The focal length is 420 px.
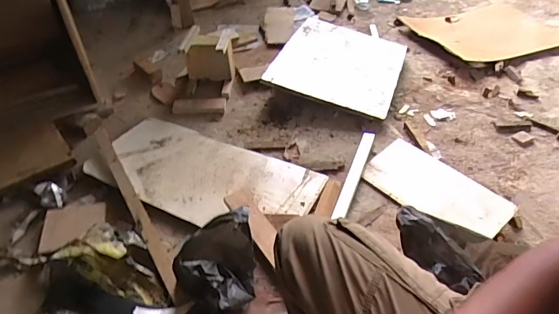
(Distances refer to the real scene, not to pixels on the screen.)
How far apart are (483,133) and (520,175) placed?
17.5 cm

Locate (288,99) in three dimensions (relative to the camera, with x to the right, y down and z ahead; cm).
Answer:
(2.8, -16.9, 123.9)

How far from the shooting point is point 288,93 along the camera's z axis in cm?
122.9

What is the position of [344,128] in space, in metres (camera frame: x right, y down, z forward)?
(0.178, -0.078, 1.158)

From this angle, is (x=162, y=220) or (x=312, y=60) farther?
(x=312, y=60)

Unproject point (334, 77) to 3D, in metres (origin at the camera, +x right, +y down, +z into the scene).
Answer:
(0.171, -0.245, 1.292)

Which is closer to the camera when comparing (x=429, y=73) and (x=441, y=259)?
(x=441, y=259)

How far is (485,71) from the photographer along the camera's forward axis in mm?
1477

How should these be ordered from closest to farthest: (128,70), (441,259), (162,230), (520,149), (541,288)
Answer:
1. (541,288)
2. (441,259)
3. (162,230)
4. (520,149)
5. (128,70)

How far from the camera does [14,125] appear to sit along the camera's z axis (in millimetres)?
1164

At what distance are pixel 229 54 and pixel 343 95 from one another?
1.222ft

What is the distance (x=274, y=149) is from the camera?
1128 millimetres

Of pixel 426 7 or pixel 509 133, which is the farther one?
pixel 426 7

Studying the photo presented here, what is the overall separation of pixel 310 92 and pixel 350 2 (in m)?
0.847

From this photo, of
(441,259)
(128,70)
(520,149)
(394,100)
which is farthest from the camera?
(128,70)

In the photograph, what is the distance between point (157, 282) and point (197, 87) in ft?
2.220

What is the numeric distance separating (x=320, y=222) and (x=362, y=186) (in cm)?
48.4

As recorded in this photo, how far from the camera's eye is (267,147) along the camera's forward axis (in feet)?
3.717

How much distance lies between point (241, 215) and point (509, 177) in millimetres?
770

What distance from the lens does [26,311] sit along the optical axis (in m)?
0.804

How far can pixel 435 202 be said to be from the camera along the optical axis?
0.973m

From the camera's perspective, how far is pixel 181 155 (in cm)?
109.3

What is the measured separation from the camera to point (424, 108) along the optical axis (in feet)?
4.319
